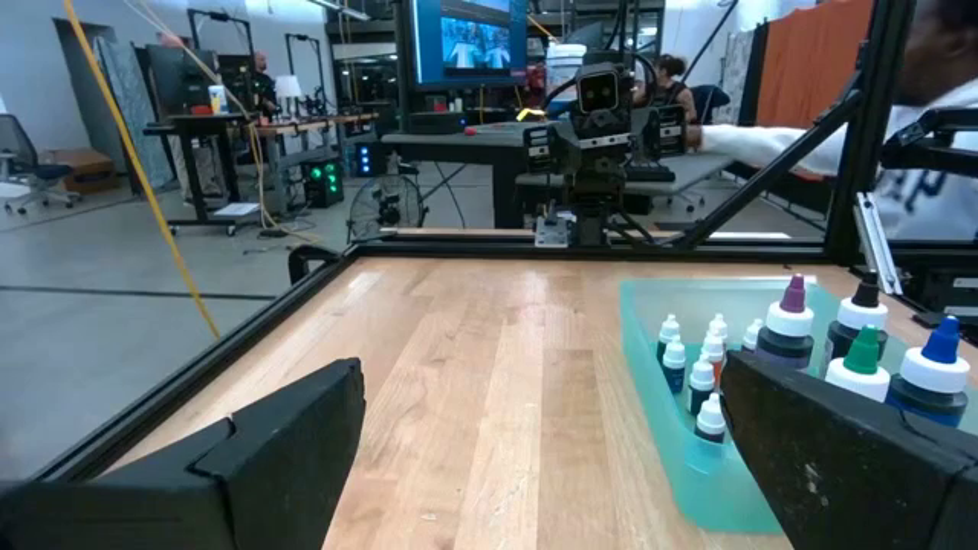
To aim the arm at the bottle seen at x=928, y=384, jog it 22.5 centimeters to the right and 8.8 centimeters down.
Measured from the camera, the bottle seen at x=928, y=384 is 26.5 centimeters away.
